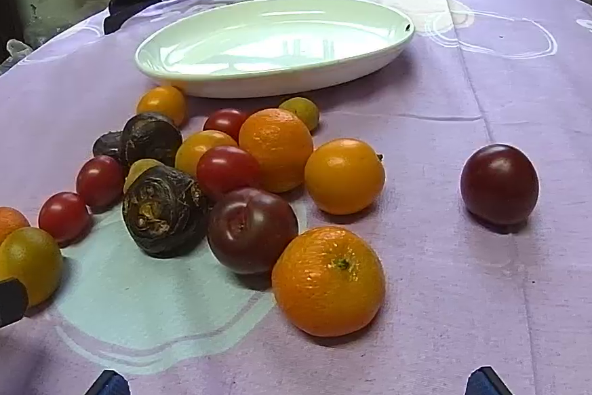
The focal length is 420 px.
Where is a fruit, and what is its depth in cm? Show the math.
Location: (329, 275)
Endpoints: (286, 248), (373, 318)
Apparent size = sqrt((373 - 286)**2 + (318 - 248)**2) = 112 px
Actual size ~ 4.2 cm
Depth = focal length * actual size / apparent size = 420 * 4.2 / 112 = 15.8 cm
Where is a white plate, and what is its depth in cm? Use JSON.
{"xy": [296, 42], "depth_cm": 37.7}
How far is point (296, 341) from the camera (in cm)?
16.4
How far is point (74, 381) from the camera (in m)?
0.157
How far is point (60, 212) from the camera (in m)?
0.207
